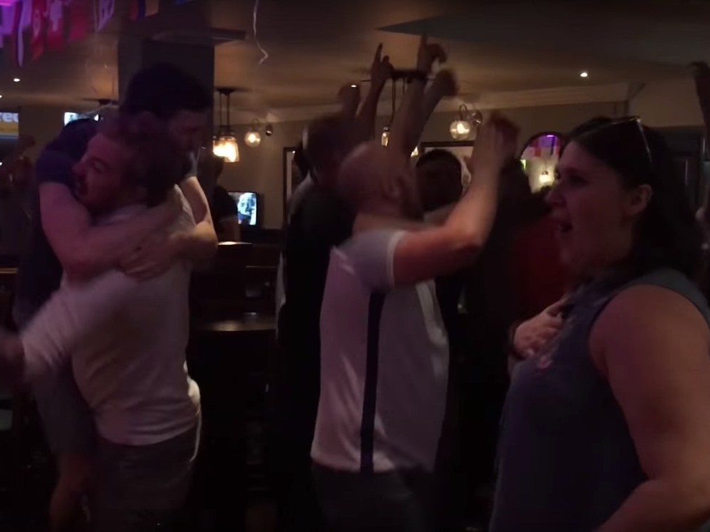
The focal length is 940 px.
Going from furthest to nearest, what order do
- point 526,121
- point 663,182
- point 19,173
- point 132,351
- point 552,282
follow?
point 526,121
point 19,173
point 552,282
point 132,351
point 663,182

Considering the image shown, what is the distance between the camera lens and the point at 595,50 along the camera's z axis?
644 cm

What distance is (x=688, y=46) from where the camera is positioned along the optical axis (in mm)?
6226

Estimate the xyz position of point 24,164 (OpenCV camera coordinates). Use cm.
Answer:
(-175, -54, 498)

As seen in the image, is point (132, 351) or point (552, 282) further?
point (552, 282)

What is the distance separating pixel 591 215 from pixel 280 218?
10659mm

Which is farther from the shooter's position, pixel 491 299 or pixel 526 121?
pixel 526 121

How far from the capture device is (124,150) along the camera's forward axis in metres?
1.46

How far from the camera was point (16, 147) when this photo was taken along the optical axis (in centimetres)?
496

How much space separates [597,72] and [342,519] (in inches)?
265

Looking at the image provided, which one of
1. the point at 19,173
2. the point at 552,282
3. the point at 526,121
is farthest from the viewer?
the point at 526,121

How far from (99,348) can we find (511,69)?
21.3 ft

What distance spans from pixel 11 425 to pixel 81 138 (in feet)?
5.52

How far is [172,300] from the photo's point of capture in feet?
5.24

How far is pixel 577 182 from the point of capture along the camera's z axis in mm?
1168

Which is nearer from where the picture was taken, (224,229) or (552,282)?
(552,282)

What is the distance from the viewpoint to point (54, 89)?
9243 millimetres

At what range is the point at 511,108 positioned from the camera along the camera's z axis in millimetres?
9304

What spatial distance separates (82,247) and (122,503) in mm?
455

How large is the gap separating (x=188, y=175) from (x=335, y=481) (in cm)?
66

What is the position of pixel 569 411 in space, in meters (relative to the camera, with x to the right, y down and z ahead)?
(0.25, 0.17, 1.11)

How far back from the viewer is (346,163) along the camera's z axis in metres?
1.68

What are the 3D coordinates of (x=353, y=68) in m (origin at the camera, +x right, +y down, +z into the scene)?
(-0.01, -1.56, 7.43)
